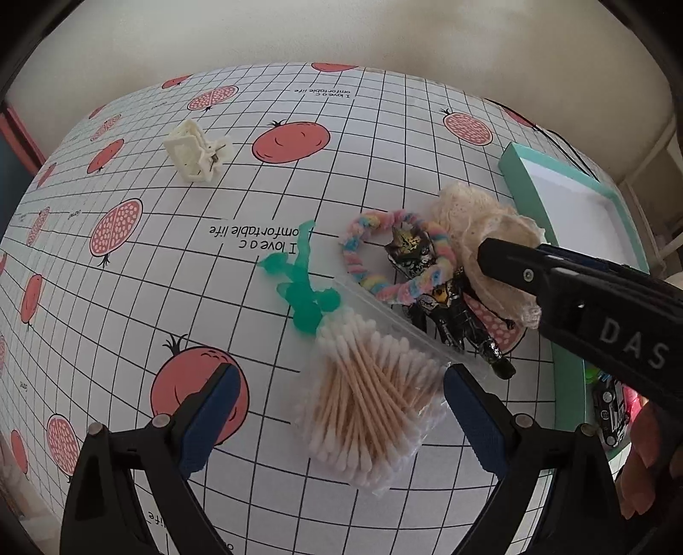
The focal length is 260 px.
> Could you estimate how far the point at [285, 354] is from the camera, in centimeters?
13.8
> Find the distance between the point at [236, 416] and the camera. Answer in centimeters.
12.3
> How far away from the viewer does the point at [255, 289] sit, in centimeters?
15.0
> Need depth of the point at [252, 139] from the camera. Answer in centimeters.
19.8
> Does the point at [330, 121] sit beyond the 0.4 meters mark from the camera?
No.
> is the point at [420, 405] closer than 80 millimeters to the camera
No.
